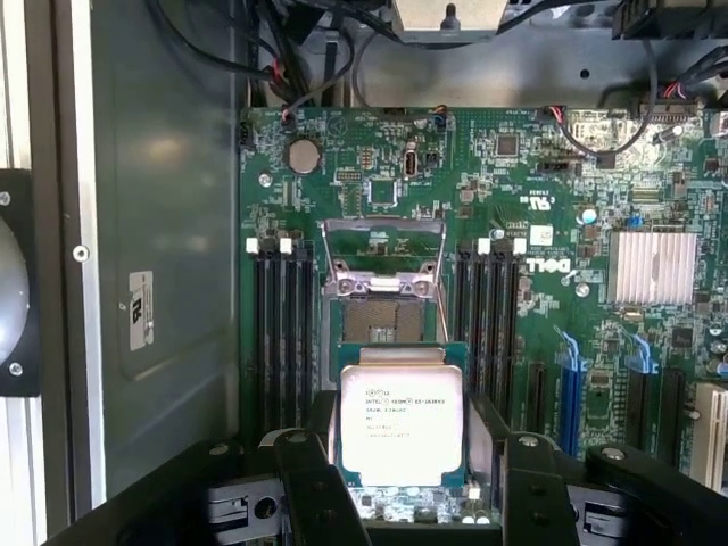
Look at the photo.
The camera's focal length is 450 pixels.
Do you know how wide the silver heatsink located at x=651, y=267 is, in mm? Tell me briefly.
Looks like 46 mm.

How far apart are the cpu cover located at x=383, y=259 and the silver heatsink located at x=651, y=267 in real space, point to point, in mm? Tell me briefly.
Around 154 mm.

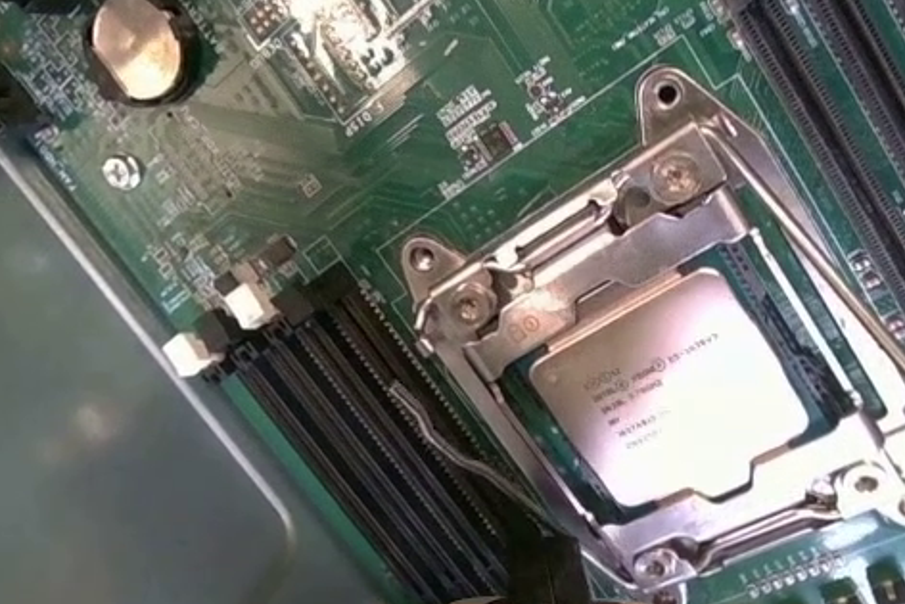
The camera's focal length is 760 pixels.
Do you know how wide the chip located at x=681, y=386 is, in mm? Tell me briefly.
Looks like 42 mm.

How far apart are the lowered cpu cover located at x=704, y=208 and the chip located at x=681, y=386 in real space, point to point, in mm? Tell me briefly.
Around 34 mm.

